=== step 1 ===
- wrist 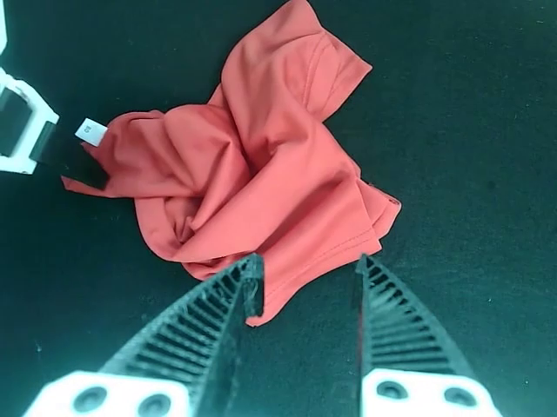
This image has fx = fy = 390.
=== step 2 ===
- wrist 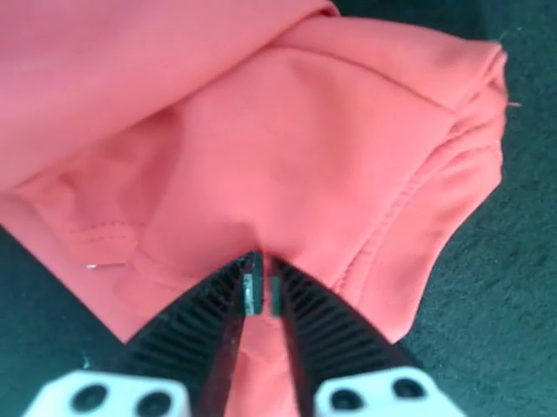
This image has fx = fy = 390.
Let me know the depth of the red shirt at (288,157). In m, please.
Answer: Around 0.133 meters
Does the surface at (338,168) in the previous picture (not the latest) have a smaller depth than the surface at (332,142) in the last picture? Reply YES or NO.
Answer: NO
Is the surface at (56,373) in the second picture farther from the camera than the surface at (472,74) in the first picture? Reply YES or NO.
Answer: NO
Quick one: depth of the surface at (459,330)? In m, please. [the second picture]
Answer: Around 0.171 meters
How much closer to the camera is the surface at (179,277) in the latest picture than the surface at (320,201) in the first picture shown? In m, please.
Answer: 0.133 meters
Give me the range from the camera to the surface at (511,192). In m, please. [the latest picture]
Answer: Around 0.147 meters
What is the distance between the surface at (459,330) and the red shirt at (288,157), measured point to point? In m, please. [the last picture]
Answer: Around 0.109 meters
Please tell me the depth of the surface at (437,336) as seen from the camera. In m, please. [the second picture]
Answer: Around 0.173 meters
